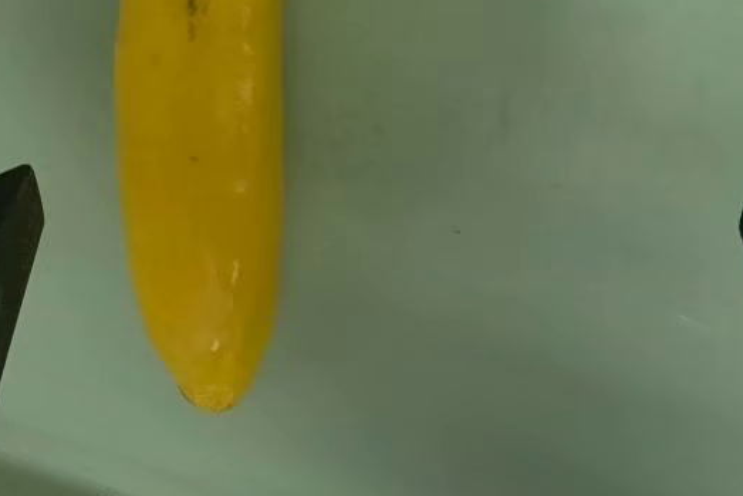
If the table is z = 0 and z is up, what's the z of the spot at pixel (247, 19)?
Its height is 35 mm.
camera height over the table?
It's 211 mm up.
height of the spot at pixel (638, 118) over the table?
Its height is 0 mm.
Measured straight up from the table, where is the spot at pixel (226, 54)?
Its height is 36 mm.
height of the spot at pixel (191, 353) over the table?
Its height is 29 mm.
